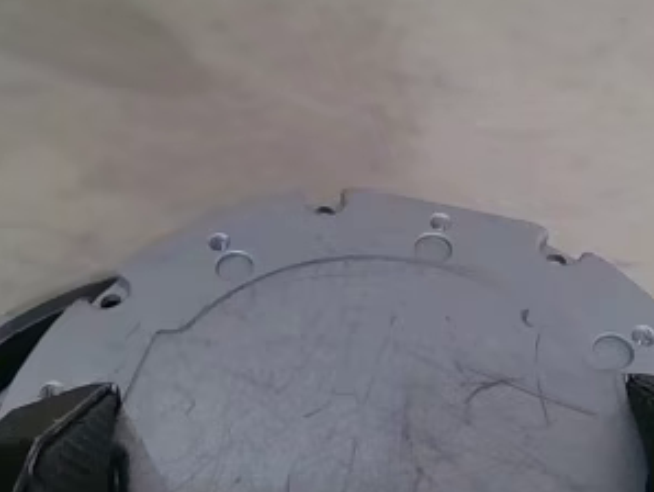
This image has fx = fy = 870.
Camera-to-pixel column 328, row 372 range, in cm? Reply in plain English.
Along the camera's viewing axis, pixel column 328, row 372 is 10.0 centimeters out.
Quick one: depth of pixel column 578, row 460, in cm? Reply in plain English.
The distance between the camera and pixel column 578, row 460 comes out to 9.3 centimeters.
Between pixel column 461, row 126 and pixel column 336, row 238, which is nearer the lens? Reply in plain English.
From the camera's viewpoint, the closer of pixel column 336, row 238 and pixel column 461, row 126 is pixel column 336, row 238.
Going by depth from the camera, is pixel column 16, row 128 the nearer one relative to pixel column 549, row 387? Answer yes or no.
No
